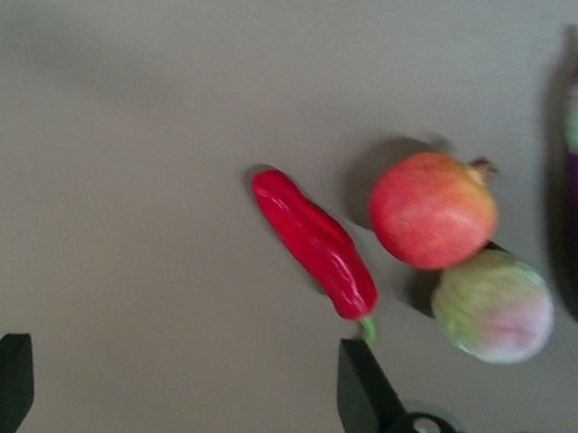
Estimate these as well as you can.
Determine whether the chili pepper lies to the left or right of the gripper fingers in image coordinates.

right

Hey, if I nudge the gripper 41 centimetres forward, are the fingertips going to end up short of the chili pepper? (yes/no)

no

